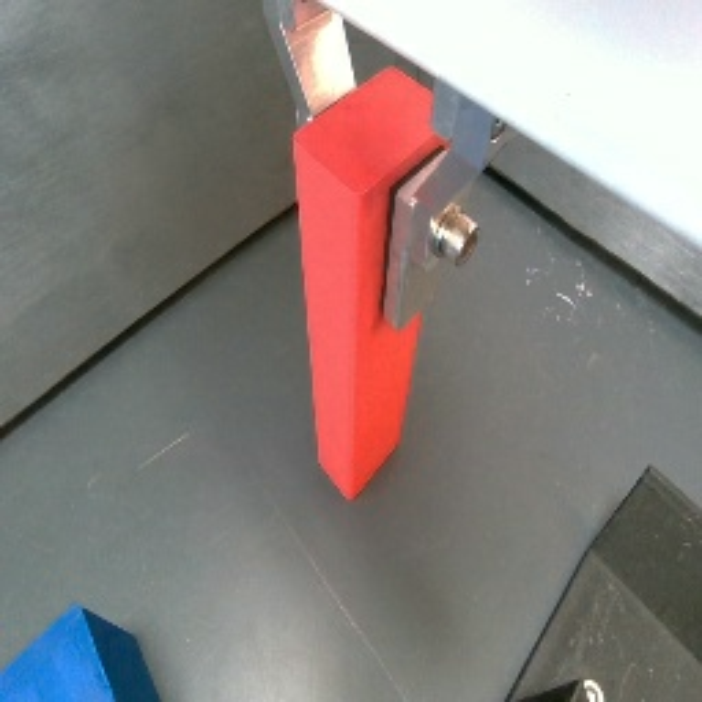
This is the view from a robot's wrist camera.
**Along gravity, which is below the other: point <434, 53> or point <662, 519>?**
point <662, 519>

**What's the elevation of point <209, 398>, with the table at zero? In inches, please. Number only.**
0.0

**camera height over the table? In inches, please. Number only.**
8.5

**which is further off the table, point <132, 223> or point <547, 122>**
point <547, 122>

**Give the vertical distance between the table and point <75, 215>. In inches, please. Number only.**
2.0

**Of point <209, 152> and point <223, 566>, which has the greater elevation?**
point <209, 152>

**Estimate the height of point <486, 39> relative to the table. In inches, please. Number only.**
7.2

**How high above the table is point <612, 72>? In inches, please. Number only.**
7.3

